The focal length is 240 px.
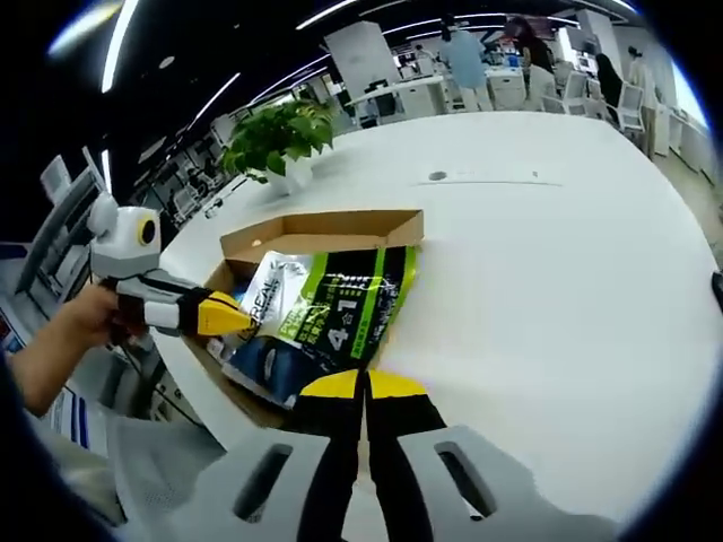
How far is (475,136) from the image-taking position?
560 millimetres

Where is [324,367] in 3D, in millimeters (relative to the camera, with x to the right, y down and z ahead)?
(-24, 64, 141)

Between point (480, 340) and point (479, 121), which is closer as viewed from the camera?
point (480, 340)

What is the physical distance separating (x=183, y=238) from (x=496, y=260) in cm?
145.5

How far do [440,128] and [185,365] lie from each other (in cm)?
97.9

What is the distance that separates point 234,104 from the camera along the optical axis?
462.1 cm

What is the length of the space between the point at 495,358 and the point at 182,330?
0.944 ft

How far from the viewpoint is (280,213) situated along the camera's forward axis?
633 mm

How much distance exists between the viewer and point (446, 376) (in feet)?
0.675

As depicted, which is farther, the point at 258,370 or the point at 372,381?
the point at 258,370

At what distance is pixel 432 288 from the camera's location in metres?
0.286

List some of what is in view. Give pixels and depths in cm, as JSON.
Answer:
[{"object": "white pot", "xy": [292, 176], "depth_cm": 67.2}]

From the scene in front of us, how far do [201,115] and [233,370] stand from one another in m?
7.154

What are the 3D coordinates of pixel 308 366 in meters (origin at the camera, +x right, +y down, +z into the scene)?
(-0.036, 0.066, 0.145)

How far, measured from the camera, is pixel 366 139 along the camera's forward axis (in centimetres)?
85.2

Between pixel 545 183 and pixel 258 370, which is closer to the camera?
pixel 258 370

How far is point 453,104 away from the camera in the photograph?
227.5cm

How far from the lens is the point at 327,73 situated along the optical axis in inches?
176.25
